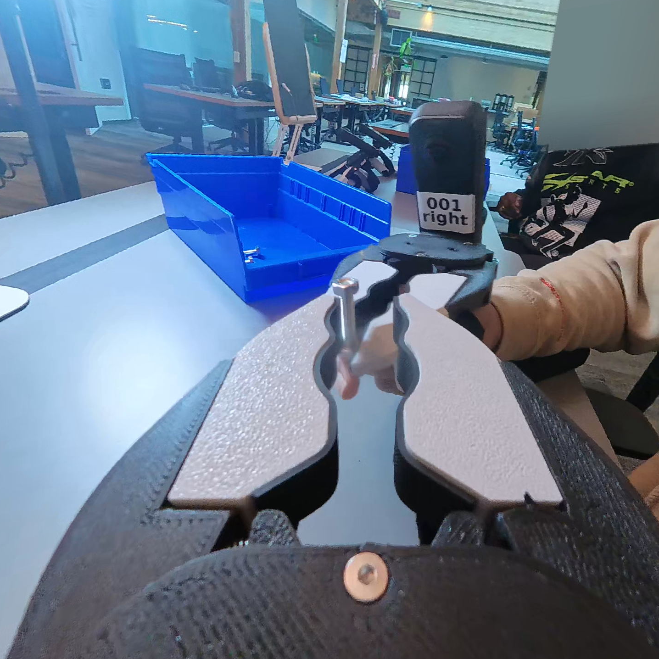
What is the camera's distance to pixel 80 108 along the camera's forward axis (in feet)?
6.067

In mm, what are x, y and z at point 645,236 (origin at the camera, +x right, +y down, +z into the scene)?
(321, -93, 337)

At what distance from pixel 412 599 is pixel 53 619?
0.047 m

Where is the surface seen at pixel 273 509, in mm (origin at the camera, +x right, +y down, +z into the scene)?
(-9, 32, 67)

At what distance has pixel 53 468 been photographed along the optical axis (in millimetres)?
246

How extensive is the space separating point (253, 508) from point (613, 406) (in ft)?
1.769

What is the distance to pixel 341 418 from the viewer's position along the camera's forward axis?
0.970 ft

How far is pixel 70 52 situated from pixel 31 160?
1.776m

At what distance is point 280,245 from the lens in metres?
0.585

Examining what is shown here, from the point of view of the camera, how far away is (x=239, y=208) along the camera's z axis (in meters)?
0.652

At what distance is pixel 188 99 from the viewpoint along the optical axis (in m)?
3.140

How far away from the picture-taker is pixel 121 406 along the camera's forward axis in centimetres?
29.1

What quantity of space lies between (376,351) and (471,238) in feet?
0.472

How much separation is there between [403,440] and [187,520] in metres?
0.040

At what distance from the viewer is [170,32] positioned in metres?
5.136

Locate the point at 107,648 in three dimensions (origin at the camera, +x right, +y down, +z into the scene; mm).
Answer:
(-25, 37, 47)

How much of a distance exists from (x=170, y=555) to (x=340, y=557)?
0.026m

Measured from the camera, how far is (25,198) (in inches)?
103.57
